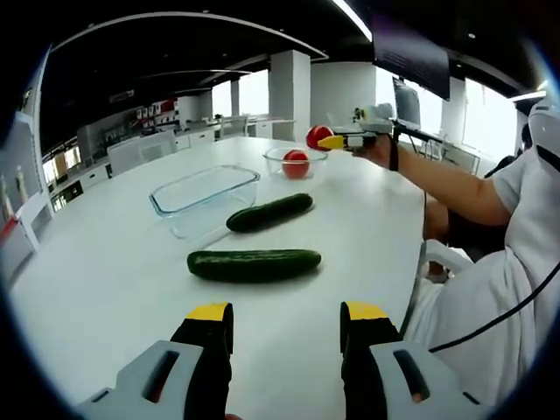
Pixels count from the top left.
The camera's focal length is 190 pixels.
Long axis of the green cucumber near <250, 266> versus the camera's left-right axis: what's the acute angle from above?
4 degrees
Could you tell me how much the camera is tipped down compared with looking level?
30 degrees
